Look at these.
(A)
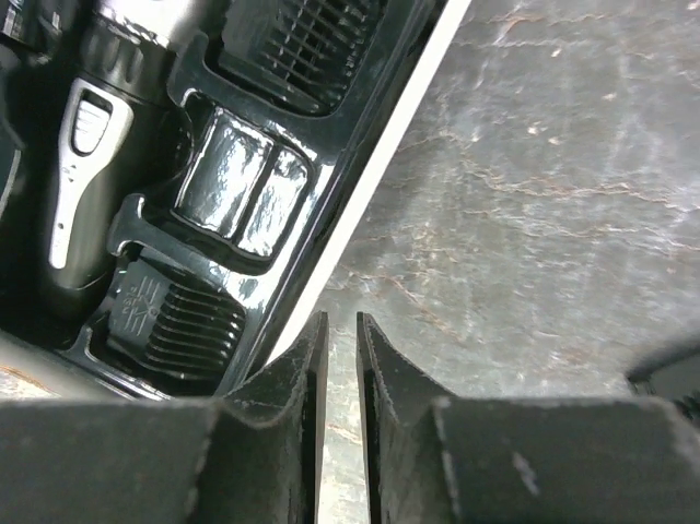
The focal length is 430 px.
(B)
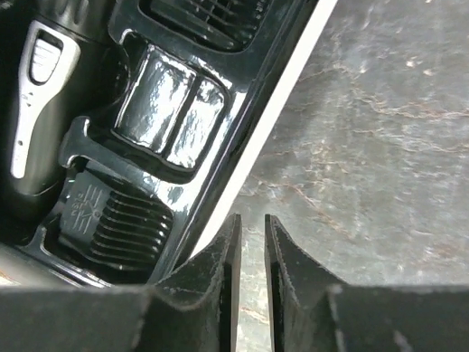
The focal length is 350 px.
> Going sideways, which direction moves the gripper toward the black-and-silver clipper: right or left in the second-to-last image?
left
